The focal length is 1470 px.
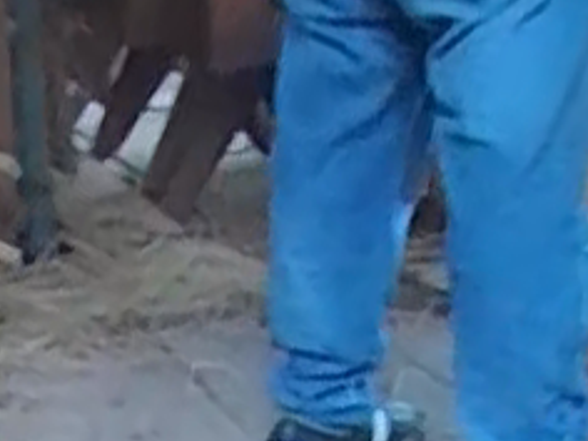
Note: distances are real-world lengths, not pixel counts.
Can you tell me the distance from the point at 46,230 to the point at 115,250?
5.56 inches

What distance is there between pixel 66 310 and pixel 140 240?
362 millimetres

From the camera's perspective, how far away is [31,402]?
2027mm

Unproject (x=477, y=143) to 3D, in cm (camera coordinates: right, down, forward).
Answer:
(17.2, -7.2, 141.3)

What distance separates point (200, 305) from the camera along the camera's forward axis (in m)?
2.349

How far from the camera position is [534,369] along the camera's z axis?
1.398 metres

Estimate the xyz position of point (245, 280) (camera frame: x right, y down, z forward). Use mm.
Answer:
(-77, 95, 2339)

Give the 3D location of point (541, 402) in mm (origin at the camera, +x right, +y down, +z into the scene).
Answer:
(234, 172, 1403)

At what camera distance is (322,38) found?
1537mm

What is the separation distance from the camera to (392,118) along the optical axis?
153.9cm

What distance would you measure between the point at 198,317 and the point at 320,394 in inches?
24.20

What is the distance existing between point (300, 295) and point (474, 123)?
0.351m

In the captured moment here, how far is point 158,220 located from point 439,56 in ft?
4.622

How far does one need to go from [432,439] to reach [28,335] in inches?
28.43

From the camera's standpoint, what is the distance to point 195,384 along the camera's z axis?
209.1 cm

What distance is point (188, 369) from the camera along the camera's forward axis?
83.92 inches

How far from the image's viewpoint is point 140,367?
2100mm

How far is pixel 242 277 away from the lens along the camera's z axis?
2.342 meters
